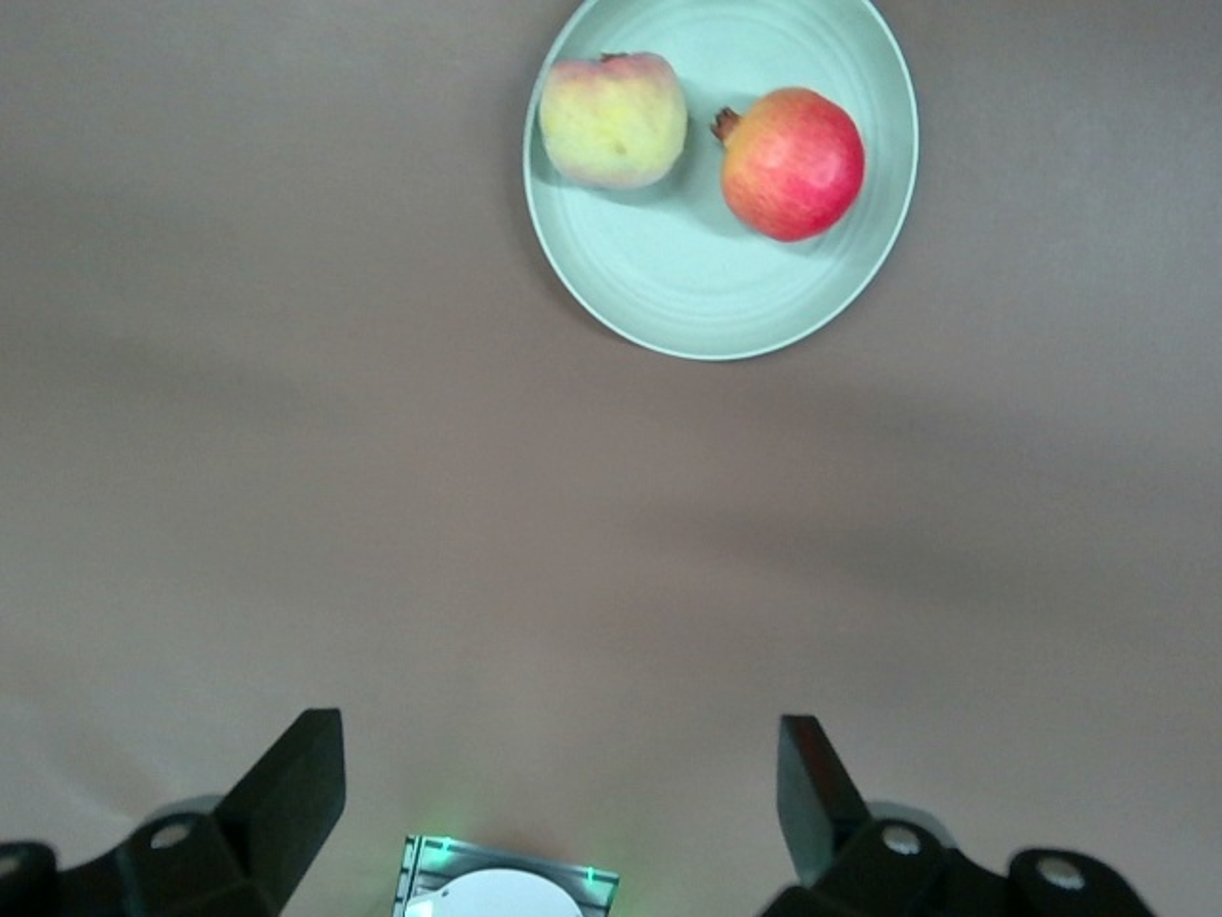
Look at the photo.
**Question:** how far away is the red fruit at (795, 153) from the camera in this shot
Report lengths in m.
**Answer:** 0.376 m

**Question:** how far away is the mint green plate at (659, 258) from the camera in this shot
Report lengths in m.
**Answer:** 0.462 m

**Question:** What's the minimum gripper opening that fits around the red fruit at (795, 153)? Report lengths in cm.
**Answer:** 7.3 cm

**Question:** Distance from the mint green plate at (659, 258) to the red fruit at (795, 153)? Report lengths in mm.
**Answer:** 112 mm

